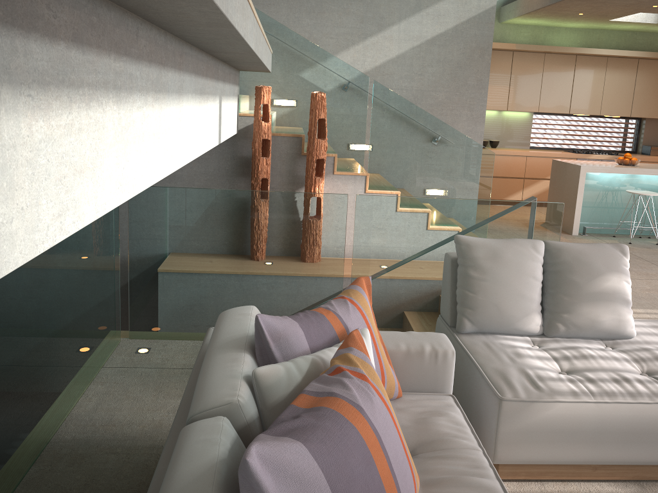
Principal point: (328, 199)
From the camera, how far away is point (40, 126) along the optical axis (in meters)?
1.14

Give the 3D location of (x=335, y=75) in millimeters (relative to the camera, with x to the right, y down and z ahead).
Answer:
(65, -1187, 5454)

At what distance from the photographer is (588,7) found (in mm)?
7595

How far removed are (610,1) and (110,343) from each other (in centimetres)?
698

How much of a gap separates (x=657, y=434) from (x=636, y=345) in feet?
2.12

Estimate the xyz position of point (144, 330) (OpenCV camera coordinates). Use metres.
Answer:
(-1.16, 0.83, 3.57)

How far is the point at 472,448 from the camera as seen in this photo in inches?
75.8

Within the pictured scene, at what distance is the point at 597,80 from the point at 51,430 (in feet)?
30.4

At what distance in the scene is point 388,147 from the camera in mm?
5607

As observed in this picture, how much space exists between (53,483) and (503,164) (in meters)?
8.13

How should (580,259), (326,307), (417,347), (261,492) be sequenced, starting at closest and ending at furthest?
(261,492)
(326,307)
(417,347)
(580,259)

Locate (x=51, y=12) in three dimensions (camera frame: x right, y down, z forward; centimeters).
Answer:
(-57, -38, 116)

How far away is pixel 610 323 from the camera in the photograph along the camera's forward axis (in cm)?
292

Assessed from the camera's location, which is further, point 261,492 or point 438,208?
point 438,208

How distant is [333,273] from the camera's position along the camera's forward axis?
3.58m

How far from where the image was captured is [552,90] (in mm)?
9239

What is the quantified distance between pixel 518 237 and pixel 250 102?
292 cm

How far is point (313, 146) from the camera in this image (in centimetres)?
528

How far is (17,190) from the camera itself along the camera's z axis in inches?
41.3

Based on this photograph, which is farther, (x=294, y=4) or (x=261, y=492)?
(x=294, y=4)

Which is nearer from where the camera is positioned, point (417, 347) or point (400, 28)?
point (417, 347)

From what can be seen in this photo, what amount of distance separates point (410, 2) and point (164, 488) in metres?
6.34

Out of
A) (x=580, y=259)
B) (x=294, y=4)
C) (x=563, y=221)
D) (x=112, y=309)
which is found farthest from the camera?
(x=563, y=221)
